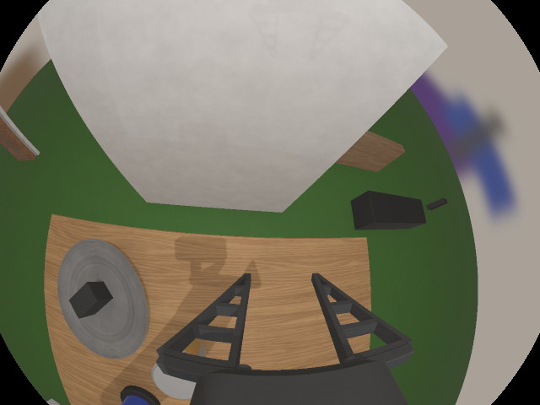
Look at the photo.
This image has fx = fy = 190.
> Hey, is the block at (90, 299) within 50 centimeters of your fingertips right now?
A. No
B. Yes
B
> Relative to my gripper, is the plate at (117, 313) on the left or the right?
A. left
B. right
A
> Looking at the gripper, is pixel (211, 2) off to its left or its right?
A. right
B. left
B
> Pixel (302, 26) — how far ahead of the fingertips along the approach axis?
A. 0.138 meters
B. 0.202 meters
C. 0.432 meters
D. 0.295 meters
A
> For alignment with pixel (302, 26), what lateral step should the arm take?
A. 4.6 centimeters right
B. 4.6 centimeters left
A
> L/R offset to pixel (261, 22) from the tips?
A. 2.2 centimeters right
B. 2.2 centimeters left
B
